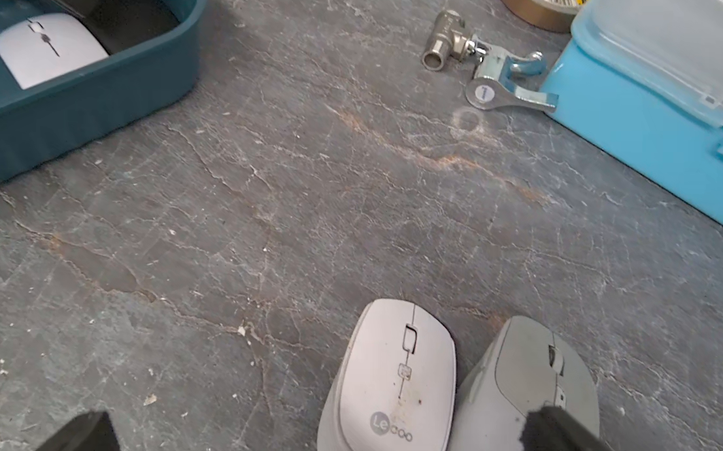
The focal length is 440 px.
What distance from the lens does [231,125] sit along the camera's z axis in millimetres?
310

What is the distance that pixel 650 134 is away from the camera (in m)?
0.347

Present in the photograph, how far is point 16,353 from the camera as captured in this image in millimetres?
213

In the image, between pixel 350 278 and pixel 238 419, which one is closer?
pixel 238 419

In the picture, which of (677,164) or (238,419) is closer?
(238,419)

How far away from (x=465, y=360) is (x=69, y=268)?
235mm

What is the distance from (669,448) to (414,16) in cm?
35.7

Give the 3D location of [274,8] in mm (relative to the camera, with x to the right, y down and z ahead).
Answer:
(-80, -185, 382)

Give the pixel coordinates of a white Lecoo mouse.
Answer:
[392, 402]

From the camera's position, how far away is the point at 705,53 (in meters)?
0.296

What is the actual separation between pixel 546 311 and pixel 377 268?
11.1 cm

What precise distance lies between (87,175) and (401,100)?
0.238 meters

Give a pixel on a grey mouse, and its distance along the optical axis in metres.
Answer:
(488, 450), 0.214 metres

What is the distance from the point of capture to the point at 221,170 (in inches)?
11.45

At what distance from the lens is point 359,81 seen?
35.9cm

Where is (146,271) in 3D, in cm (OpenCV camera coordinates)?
(-12.7, 2.5, 24.8)

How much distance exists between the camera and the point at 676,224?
0.358m

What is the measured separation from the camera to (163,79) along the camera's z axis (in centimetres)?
26.9

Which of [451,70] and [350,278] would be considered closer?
[350,278]
